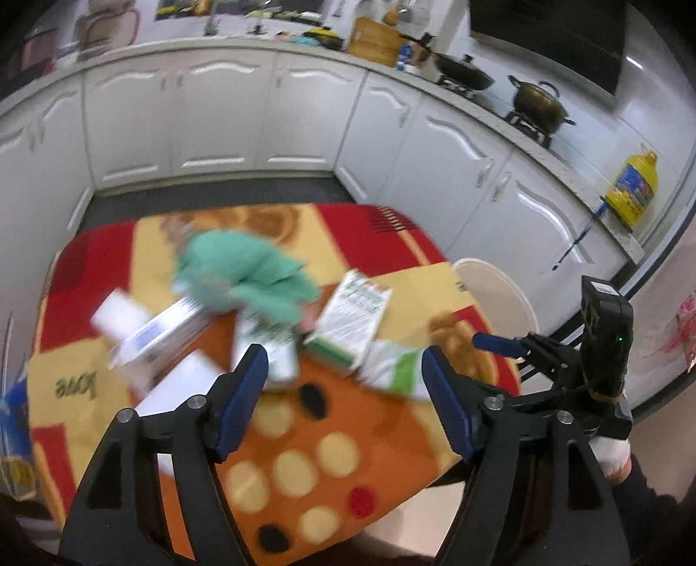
**Along the viewing direction, how far away is the spot at pixel (455,281) (cm)?**
Approximately 38.5 centimeters

**Measure the straight-line distance from the spot at pixel (145,198) to the spot at pixel (383,170). (in cm)**
Approximately 116.9 centimeters

**how far away is the spot at pixel (376,179) from the camera in this shot
(in cm)**
Approximately 118.2 centimeters

**the depth at the spot at pixel (145,198) (cm)?**
Approximately 101.0 centimeters

**Work out how far the spot at pixel (319,455) is from the camera's viewpoint. (in cm)**
Approximately 18.6 centimeters

**Which is farther away in this picture, the spot at pixel (383,170) or the spot at pixel (276,341)?**
The spot at pixel (383,170)

